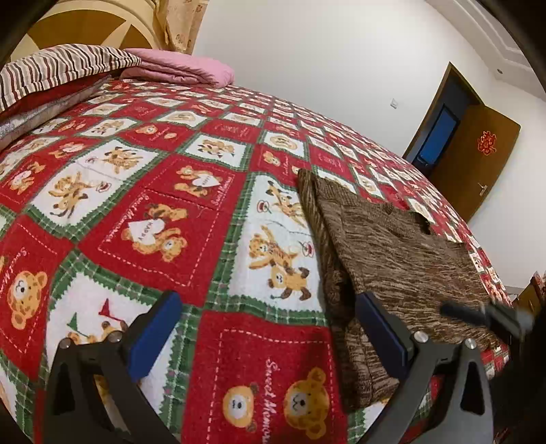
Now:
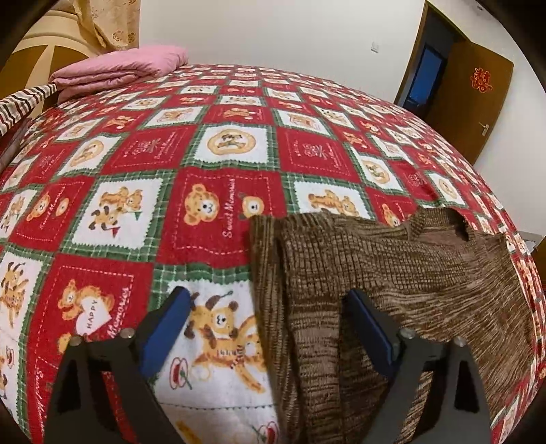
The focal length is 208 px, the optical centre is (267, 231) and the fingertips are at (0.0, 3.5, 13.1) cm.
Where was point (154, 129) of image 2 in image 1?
[231, 122]
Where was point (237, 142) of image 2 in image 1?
[287, 143]
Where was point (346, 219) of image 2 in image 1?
[345, 189]
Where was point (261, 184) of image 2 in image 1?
[300, 164]
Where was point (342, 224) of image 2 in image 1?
[344, 189]
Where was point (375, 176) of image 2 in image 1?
[365, 186]
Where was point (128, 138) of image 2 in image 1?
[213, 120]
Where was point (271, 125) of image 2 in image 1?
[305, 142]
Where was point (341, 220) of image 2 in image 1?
[343, 188]
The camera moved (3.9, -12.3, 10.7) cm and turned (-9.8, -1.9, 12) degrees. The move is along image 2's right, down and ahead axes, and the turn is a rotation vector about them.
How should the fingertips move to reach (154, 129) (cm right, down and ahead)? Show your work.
Same point in image 1: (231, 122)
Lens distortion: too large to triangulate
Estimated depth ≈ 21.9 cm
Right of the camera ≈ -14.7 cm
Down from the camera ≈ -13.4 cm
Offset = (right, down, depth) − fingertips = (-14.7, -13.4, 21.9) − (0.0, 3.5, 13.1) = (-14.7, -16.9, 8.8) cm
Between the fingers? no
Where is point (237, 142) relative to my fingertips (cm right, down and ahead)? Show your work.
Same point in image 1: (287, 143)
Lens distortion: too large to triangulate
Estimated depth ≈ 21.6 cm
Right of the camera ≈ -3.3 cm
Down from the camera ≈ -9.9 cm
Offset = (right, down, depth) − fingertips = (-3.3, -9.9, 21.6) − (0.0, 3.5, 13.1) = (-3.3, -13.4, 8.5) cm
Between the fingers? no
